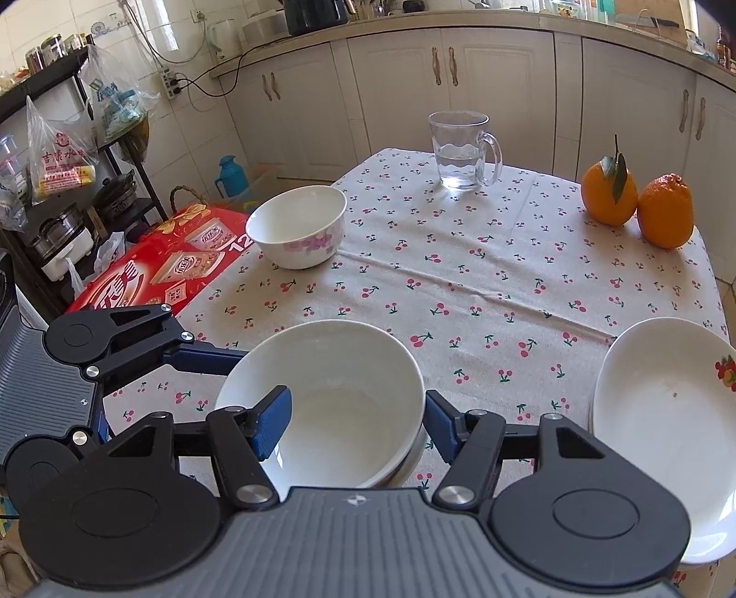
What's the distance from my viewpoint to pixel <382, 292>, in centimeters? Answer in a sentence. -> The camera sees pixel <382, 292> at a depth of 31.6 cm.
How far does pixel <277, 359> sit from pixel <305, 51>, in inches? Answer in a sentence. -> The vector from pixel <305, 51> to pixel <277, 359> has a length of 56.6 in.
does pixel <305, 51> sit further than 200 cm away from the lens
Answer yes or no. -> no
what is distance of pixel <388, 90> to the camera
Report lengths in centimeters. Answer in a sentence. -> From the viewpoint of this photo, pixel <388, 90> is 106.5 cm away.
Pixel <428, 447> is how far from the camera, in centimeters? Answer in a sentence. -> The depth of pixel <428, 447> is 20.7 cm.
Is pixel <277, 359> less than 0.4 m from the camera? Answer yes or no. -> yes
